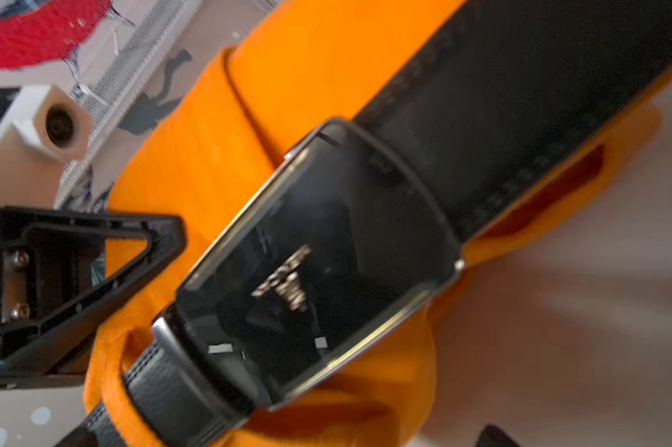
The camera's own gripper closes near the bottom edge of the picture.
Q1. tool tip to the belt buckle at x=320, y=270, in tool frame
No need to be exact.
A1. Right by 8 mm / up by 38 mm / forward by 16 mm

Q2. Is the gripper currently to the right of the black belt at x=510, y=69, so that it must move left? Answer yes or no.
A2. No

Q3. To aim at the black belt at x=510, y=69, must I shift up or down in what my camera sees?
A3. Up

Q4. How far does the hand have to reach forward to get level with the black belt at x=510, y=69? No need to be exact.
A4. Around 22 mm

